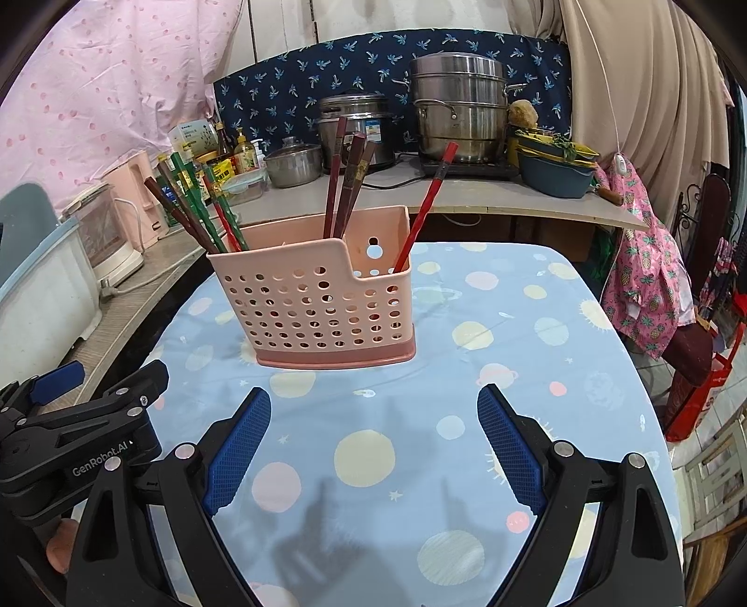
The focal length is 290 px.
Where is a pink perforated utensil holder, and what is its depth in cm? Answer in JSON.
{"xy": [312, 302], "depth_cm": 25.2}
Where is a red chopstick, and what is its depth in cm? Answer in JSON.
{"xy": [452, 146], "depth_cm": 21.9}
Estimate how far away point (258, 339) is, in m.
0.295
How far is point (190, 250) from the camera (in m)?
0.476
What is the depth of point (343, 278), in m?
0.236
